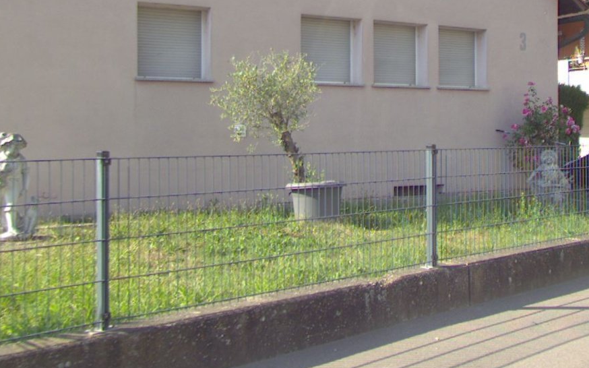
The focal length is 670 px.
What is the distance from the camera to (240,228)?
24.5 feet

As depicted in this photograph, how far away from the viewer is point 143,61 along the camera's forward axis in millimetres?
8915

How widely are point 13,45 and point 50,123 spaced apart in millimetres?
989

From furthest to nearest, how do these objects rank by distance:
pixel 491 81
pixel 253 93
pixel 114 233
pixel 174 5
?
pixel 491 81, pixel 174 5, pixel 253 93, pixel 114 233

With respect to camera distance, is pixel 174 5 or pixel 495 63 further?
pixel 495 63

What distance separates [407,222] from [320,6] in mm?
3855

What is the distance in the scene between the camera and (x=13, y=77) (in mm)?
8012

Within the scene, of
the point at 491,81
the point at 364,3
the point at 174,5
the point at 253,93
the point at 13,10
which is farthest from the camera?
the point at 491,81

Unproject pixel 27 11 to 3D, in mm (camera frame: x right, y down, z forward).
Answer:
(-3221, -2004, 8024)

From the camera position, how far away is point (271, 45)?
937 cm

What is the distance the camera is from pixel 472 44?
11.2 meters

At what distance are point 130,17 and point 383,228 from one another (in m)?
4.14

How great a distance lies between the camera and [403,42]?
1058cm

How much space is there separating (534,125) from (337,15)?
3712mm

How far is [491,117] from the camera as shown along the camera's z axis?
1112 centimetres

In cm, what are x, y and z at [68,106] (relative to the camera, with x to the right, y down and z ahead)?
(-280, -93, 831)

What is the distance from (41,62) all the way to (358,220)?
4.24 metres

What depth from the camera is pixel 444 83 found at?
36.0 ft

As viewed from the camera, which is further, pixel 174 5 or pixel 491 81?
pixel 491 81

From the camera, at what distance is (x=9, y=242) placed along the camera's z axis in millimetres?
6414

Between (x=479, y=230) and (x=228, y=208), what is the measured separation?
10.4 feet

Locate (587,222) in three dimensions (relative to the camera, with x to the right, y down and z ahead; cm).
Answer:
(343, 43, 780)

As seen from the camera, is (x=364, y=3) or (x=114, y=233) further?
(x=364, y=3)
